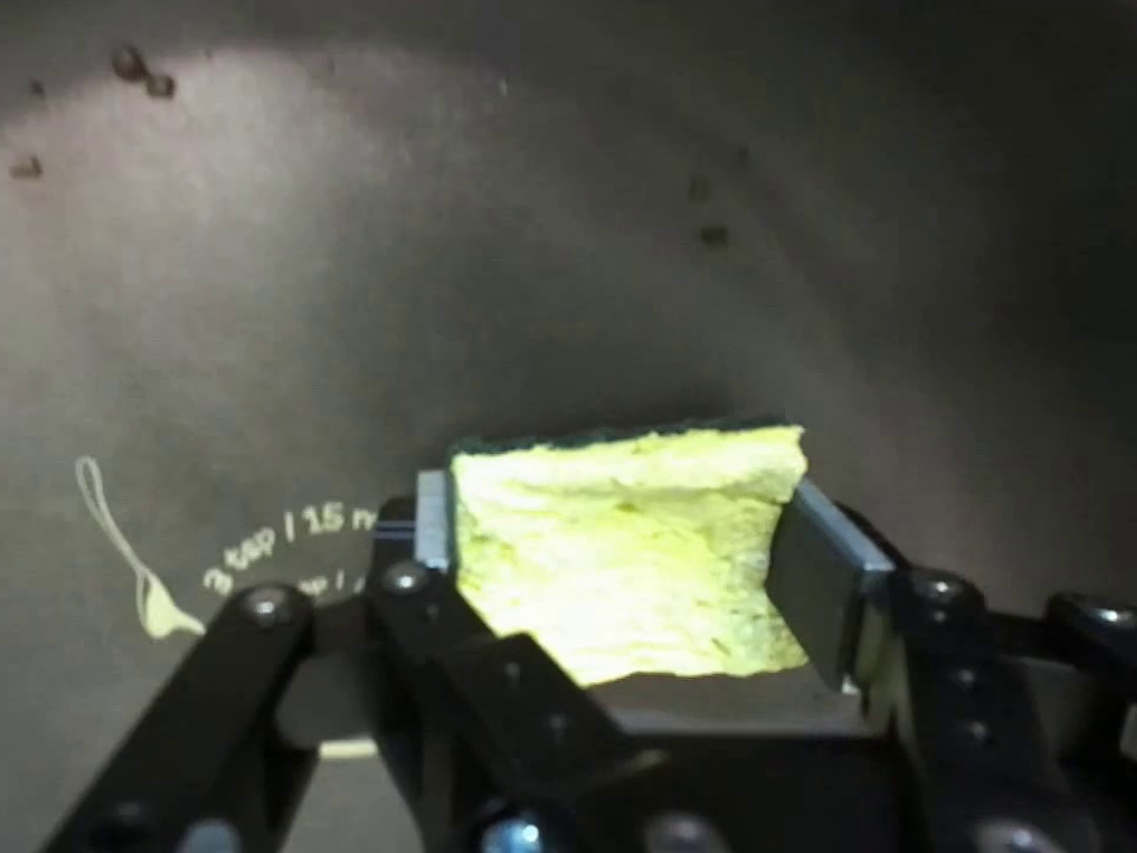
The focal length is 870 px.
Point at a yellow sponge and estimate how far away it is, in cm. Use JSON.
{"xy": [622, 581], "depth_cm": 15.8}
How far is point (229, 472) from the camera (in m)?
0.171
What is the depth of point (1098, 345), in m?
0.164
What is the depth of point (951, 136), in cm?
15.1
